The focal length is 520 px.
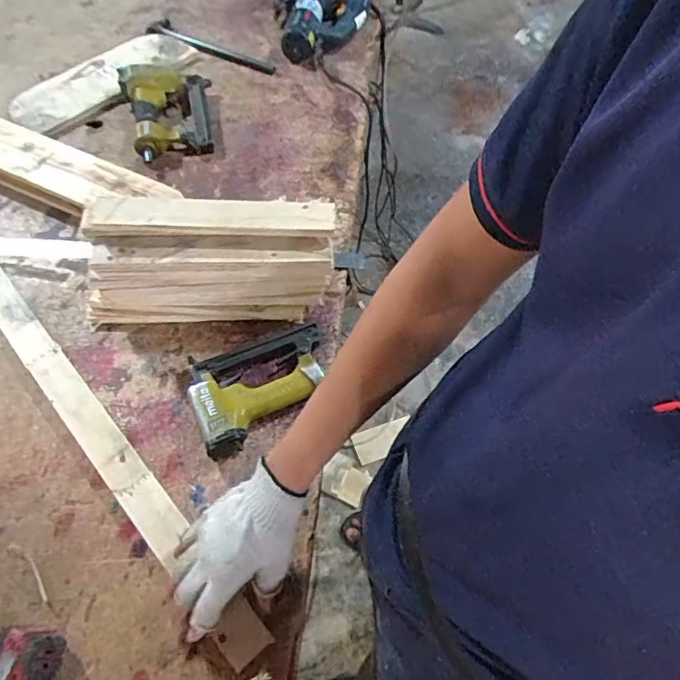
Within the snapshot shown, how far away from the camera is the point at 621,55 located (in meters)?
0.232

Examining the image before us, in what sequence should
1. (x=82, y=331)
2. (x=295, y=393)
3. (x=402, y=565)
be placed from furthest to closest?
1. (x=82, y=331)
2. (x=295, y=393)
3. (x=402, y=565)

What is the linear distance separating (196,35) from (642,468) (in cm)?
119.1

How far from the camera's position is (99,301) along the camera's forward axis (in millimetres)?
696

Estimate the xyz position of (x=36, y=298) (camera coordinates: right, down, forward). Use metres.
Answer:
(-0.427, -0.059, 0.730)

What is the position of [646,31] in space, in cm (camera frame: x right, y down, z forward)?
(12.9, -13.0, 21.9)

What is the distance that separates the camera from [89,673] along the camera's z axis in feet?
1.641

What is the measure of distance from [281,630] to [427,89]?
1.993 m

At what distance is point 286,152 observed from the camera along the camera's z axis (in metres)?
0.892

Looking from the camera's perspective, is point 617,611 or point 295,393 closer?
point 617,611

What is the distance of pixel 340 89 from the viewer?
3.142 feet

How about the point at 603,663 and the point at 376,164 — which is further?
the point at 376,164

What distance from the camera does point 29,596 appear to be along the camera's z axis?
1.745ft

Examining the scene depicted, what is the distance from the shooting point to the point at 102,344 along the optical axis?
2.291 feet

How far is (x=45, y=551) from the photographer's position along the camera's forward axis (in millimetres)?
556

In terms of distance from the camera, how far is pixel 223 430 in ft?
1.940

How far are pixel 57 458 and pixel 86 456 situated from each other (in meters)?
0.036

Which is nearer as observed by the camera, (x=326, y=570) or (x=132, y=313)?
(x=132, y=313)

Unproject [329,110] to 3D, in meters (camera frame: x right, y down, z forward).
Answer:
(-0.018, -0.413, 0.933)

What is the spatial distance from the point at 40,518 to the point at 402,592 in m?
0.424

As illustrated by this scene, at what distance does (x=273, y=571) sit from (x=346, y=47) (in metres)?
0.941

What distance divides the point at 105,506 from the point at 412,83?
6.322ft

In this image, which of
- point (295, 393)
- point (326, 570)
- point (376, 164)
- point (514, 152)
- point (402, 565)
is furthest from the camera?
point (376, 164)
